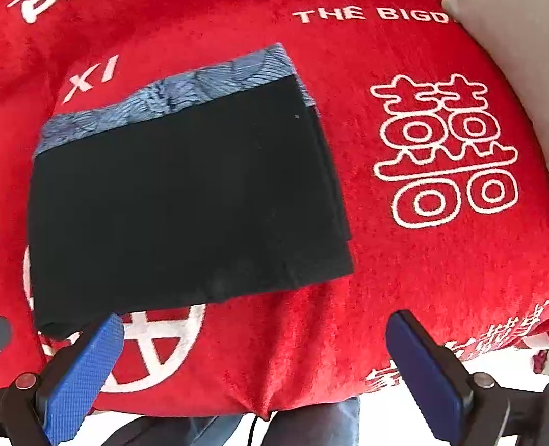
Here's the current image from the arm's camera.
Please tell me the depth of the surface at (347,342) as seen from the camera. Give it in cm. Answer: 27.8cm
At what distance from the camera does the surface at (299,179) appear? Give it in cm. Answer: 22.2cm
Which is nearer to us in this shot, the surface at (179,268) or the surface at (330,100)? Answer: the surface at (179,268)
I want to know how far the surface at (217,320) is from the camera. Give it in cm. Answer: 27.8cm
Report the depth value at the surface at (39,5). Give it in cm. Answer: 25.1cm
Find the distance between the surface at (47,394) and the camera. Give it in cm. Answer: 6.0cm
